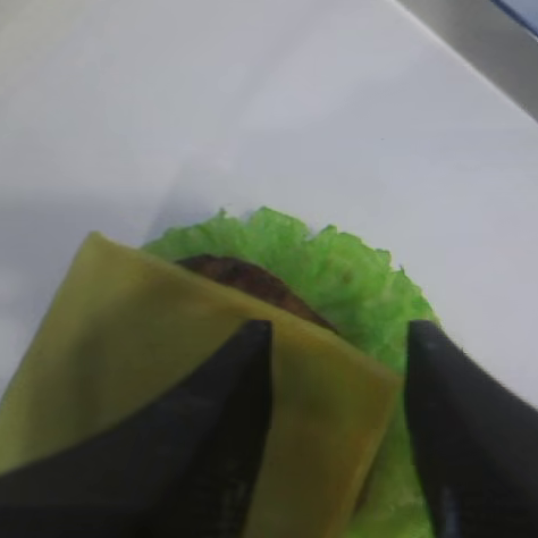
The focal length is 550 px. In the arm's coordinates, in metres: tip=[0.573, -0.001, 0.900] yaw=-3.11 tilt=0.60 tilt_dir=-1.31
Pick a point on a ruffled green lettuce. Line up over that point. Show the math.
Ruffled green lettuce: pixel (349, 277)
Going straight down, the gripper lands at: (348, 362)
Error right in the image: about -0.002 m
Error up in the image: about 0.024 m
Image right, in the arm's axes = (cos(yaw), sin(yaw)) = (cos(-3.11), sin(-3.11)) = (-1.000, -0.032)
Image up, in the arm's axes = (-sin(yaw), cos(yaw)) = (0.032, -1.000)
Move = error right * image right + error up * image up = -0.002 * (-1.000, -0.032) + 0.024 * (0.032, -1.000) = (0.003, -0.024) m
New position = tip + move = (0.573, -0.001) + (0.003, -0.024) = (0.576, -0.025) m
Distance to move = sqrt(0.003^2 + (-0.024)^2) = 0.024 m
Lined up already (within 0.02 m)? 0.024 >= 0.02, so no
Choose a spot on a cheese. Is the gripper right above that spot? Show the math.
Cheese: pixel (178, 367)
Going straight down, the gripper lands at: (348, 362)
Error right in the image: about -0.043 m
Error up in the image: about -0.002 m
Image right, in the arm's axes = (cos(yaw), sin(yaw)) = (cos(-3.11), sin(-3.11)) = (-1.000, -0.032)
Image up, in the arm's axes = (-sin(yaw), cos(yaw)) = (0.032, -1.000)
Move = error right * image right + error up * image up = -0.043 * (-1.000, -0.032) + (-0.002) * (0.032, -1.000) = (0.043, 0.003) m
New position = tip + move = (0.573, -0.001) + (0.043, 0.003) = (0.616, 0.002) m
Distance to move = sqrt(0.043^2 + 0.003^2) = 0.043 m
Lined up (within 0.02 m)? 0.043 >= 0.02, so no
